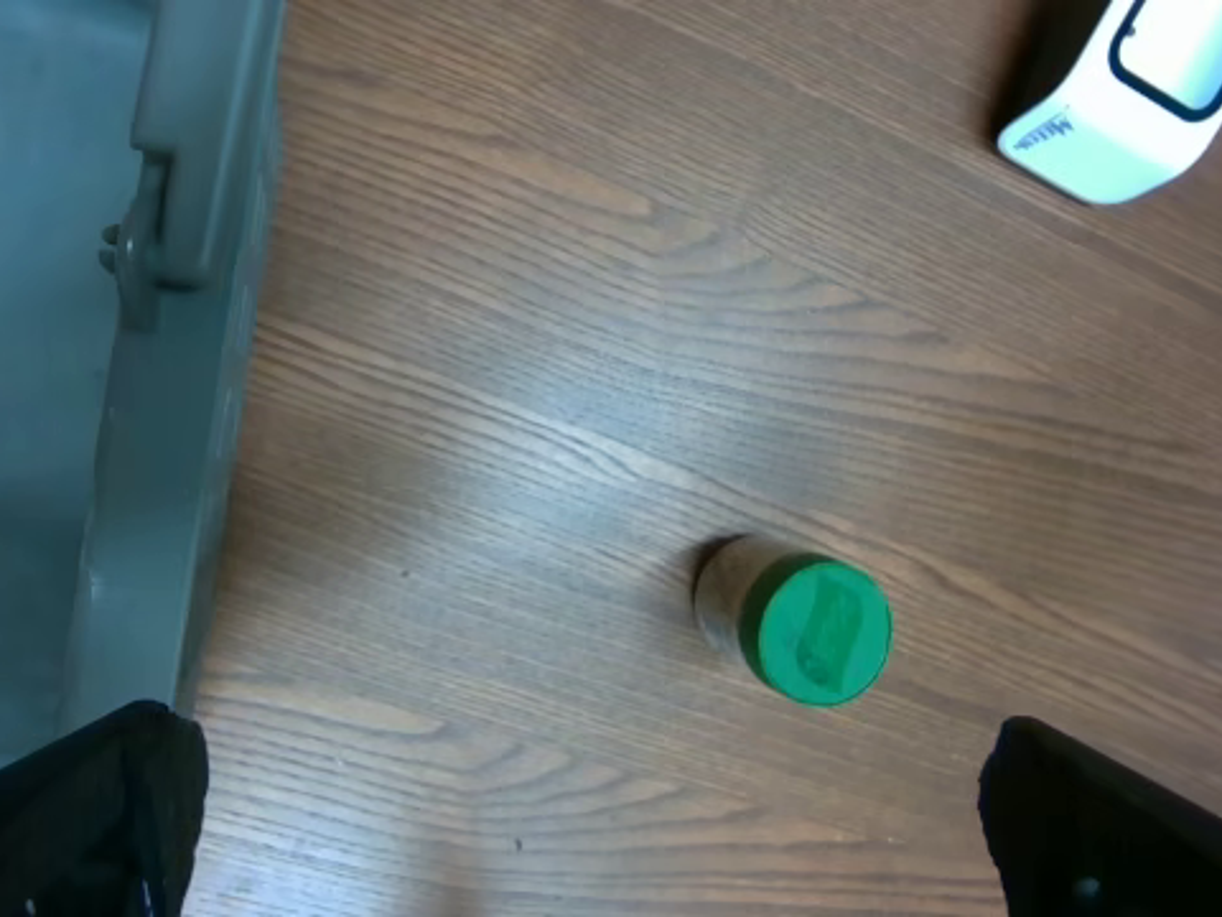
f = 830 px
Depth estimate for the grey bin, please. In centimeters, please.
35.9 cm
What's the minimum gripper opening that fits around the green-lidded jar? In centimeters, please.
6.0 cm
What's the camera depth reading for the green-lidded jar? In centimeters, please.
36.1 cm
